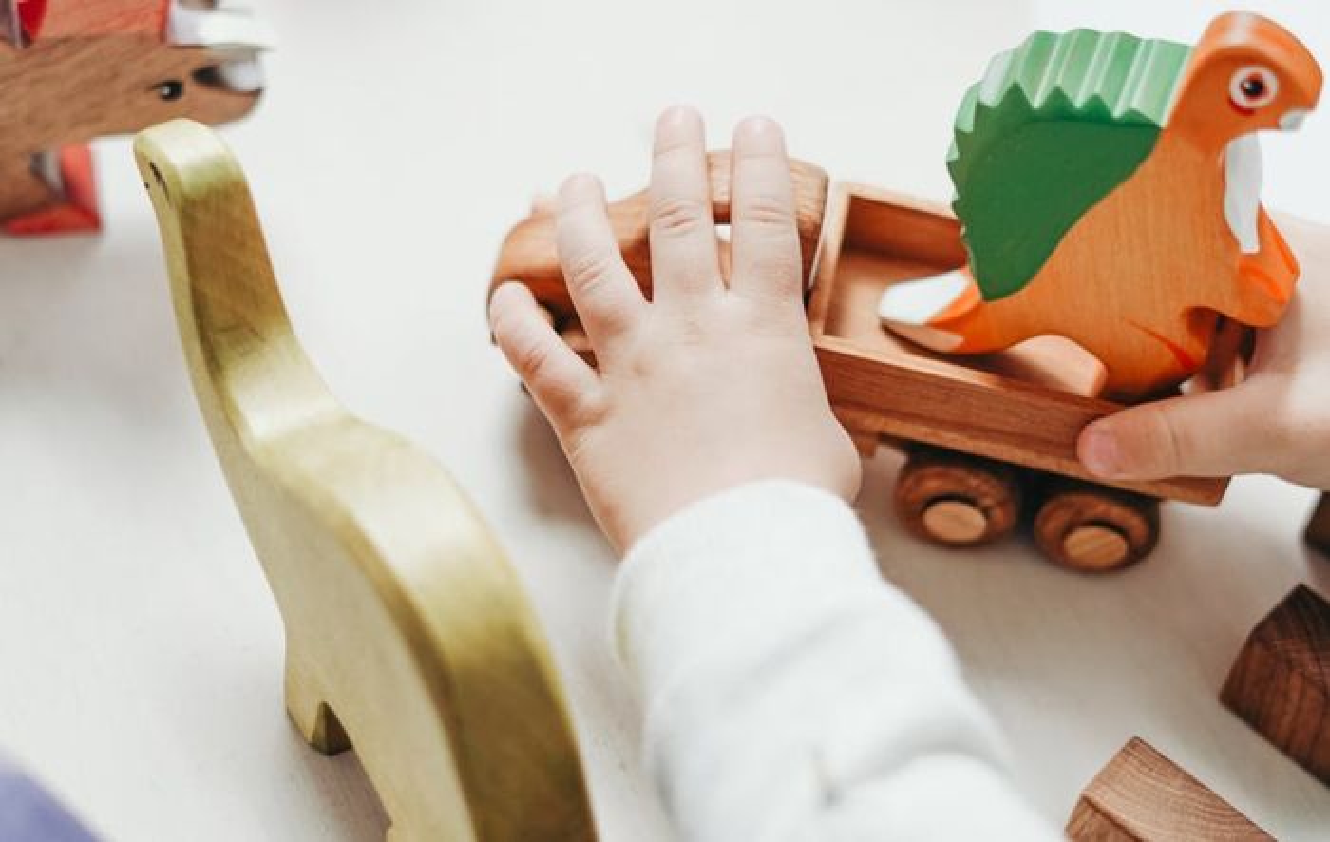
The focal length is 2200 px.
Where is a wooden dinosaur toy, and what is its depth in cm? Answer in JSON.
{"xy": [1118, 200], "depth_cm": 47.7}
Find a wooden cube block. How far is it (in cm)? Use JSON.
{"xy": [1289, 681], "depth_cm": 49.9}
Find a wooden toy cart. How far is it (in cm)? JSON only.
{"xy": [928, 394], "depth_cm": 51.5}
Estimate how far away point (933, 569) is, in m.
0.54
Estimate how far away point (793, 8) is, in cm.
66.2
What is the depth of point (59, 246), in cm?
57.0
